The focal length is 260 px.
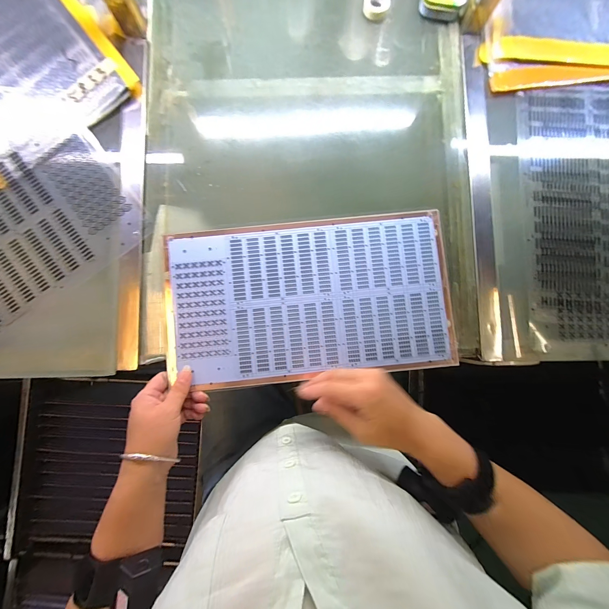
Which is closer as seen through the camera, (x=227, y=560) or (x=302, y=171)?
(x=227, y=560)

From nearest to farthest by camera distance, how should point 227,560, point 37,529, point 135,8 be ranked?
point 227,560
point 135,8
point 37,529

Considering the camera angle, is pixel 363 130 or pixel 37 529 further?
pixel 37 529

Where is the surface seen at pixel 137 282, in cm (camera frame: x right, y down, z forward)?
(-23.2, -3.1, 36.7)

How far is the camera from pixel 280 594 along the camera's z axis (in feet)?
0.570

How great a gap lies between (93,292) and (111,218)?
0.350 ft

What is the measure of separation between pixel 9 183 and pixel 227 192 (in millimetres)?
299

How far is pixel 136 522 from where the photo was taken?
0.903 feet

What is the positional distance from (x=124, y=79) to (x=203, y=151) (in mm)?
144

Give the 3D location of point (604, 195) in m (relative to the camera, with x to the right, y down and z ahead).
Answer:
(0.432, -0.157, 0.381)

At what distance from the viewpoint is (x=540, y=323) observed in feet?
1.209

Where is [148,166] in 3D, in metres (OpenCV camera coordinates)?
(-0.223, -0.197, 0.378)

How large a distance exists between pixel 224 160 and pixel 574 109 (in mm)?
519

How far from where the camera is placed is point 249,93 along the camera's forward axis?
15.42 inches

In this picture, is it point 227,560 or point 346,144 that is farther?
point 346,144

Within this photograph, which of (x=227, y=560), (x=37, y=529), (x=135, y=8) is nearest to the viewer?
(x=227, y=560)

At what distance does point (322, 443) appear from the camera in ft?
1.115

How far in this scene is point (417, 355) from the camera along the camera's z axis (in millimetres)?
365

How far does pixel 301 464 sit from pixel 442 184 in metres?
0.418

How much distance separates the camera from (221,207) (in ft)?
1.276

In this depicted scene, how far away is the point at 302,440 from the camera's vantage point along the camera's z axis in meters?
0.348

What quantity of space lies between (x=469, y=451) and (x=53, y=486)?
893mm

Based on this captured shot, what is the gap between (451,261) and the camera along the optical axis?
0.382m
